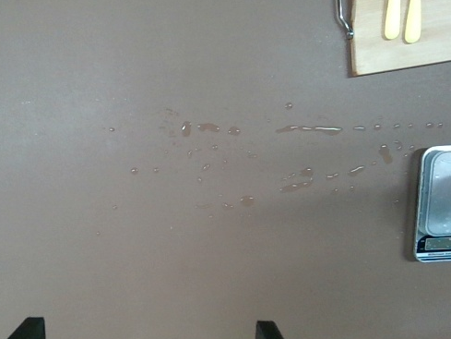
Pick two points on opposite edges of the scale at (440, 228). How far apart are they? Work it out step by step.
True size ≈ 20.3 cm
Edges: (439, 146), (439, 260)
Size in pixels = 260 − 146 = 114 px
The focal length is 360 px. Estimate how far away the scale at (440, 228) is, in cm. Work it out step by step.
Distance from the camera = focal length × true size ÷ size in pixels = 360 × 20.3 ÷ 114 = 64.1 cm
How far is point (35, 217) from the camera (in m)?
0.65
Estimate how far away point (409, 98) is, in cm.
59.0
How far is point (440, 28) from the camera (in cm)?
55.4
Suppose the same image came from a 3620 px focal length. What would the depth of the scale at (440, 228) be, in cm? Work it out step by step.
Distance from the camera = focal length × true size ÷ size in pixels = 3620 × 20.3 ÷ 114 = 644.6 cm
